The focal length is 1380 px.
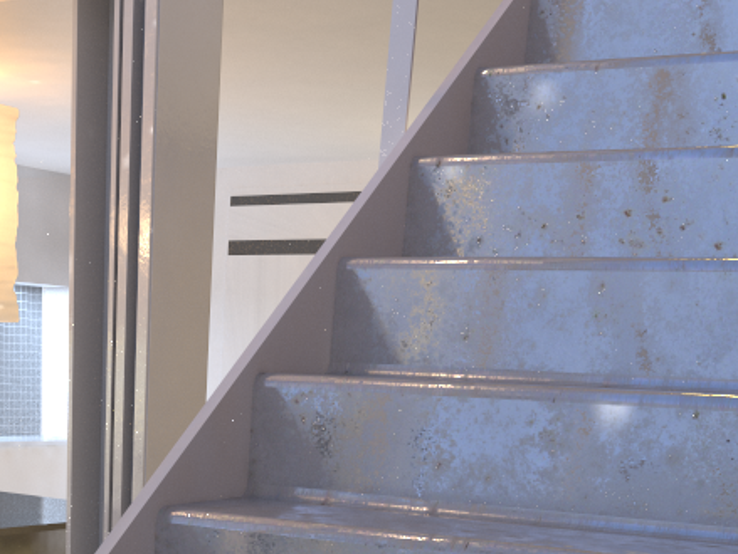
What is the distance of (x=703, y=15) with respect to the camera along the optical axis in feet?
4.75

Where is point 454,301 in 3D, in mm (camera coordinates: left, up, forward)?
(-64, -20, 1118)

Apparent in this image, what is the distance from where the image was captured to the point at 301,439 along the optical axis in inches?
40.3

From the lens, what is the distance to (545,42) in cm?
151

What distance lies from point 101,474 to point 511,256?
3.97ft

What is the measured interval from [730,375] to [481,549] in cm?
28

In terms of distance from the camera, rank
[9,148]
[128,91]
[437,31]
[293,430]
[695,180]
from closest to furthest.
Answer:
[293,430] → [695,180] → [128,91] → [437,31] → [9,148]

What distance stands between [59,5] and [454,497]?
179 cm

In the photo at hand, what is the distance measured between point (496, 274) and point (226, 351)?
11.1 feet

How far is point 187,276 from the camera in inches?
88.0

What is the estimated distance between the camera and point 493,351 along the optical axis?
1.10 m

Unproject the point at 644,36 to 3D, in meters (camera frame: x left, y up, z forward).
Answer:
(-0.24, 0.19, 1.47)

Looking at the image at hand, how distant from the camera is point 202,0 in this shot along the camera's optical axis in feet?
7.44

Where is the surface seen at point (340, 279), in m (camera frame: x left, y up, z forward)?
(0.02, 0.00, 1.16)

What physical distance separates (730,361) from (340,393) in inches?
10.4

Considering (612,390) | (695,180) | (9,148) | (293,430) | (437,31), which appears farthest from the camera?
(9,148)

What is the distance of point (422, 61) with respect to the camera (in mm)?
2937

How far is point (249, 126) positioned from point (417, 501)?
282cm

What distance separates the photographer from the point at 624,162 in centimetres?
121

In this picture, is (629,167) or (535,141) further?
(535,141)

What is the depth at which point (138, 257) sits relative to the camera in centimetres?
217

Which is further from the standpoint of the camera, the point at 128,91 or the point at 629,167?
the point at 128,91

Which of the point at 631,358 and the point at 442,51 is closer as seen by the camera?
the point at 631,358
